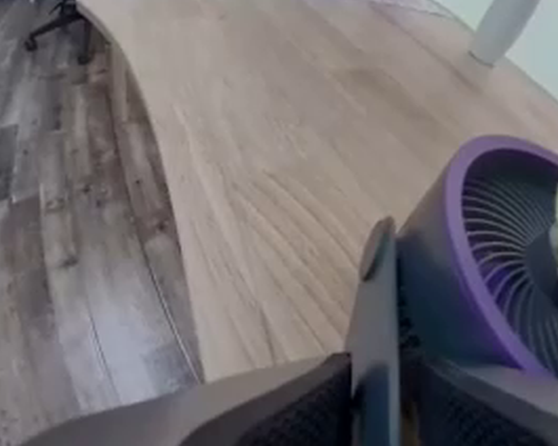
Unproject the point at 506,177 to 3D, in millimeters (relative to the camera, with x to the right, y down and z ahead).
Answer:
(117, -23, 136)

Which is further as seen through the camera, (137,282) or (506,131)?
(137,282)

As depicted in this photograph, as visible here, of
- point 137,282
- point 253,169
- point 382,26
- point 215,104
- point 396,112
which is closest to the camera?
point 253,169

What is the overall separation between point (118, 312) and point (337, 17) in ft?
2.855

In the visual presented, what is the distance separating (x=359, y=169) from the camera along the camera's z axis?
0.234 metres

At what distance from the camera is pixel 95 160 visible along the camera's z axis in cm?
116.9

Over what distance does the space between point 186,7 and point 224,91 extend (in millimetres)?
187

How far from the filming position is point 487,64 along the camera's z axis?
0.448 m

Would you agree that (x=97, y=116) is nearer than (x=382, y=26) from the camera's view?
No

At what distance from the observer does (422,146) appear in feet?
0.865

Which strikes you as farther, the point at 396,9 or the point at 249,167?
the point at 396,9

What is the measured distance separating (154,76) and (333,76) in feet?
0.554

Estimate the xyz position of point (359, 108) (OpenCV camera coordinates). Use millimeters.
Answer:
(70, -108, 281)

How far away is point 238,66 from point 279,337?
24.5cm

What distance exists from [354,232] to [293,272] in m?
0.049

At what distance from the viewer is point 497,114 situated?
337 mm

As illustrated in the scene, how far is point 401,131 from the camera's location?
27.1 cm

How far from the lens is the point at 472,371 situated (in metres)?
0.081

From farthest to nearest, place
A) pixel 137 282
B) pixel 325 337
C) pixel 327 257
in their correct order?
pixel 137 282, pixel 327 257, pixel 325 337

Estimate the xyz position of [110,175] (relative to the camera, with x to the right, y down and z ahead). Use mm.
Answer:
(-596, -155, 1136)

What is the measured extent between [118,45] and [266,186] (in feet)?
0.738

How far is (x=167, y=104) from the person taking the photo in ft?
0.816

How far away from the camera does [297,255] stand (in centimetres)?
18.7
